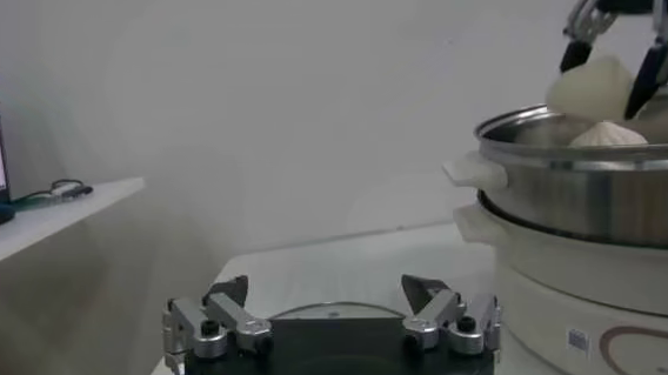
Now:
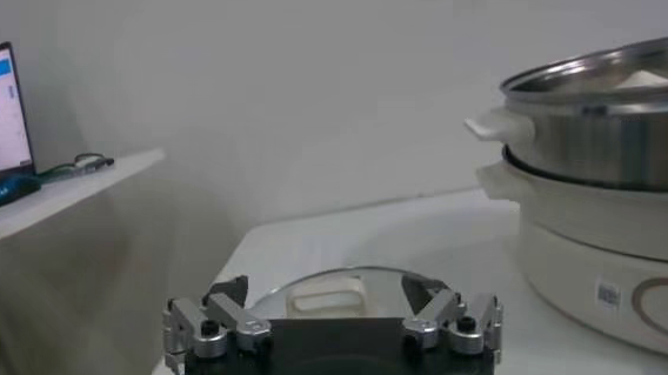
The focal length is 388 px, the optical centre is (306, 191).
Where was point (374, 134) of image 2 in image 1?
[355, 167]
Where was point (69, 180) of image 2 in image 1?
[45, 209]
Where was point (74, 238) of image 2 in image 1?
[47, 264]
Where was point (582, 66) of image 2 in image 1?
[551, 112]
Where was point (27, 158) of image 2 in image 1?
[2, 183]
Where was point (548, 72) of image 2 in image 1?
[520, 117]
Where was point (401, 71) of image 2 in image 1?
[382, 107]
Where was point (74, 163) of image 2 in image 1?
[51, 190]
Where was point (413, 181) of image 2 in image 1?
[393, 214]
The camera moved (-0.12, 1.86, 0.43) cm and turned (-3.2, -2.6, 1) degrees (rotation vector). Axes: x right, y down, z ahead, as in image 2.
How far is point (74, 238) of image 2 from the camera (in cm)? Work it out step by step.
In image 1: (47, 264)
Lens distortion: small
With the camera's turn undone = (47, 264) rotated by (3.2, 2.6, -1) degrees = (75, 244)
Shift in y = 244 − 238 = 6 px, too small to triangulate
Depth ≈ 88.8 cm
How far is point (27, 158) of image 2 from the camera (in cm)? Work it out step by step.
In image 1: (2, 183)
Lens distortion: small
With the camera's turn undone = (2, 183) rotated by (3.2, 2.6, -1) degrees = (29, 167)
Shift in y = 167 − 158 = 9 px, too small to triangulate
Depth ≈ 70.7 cm
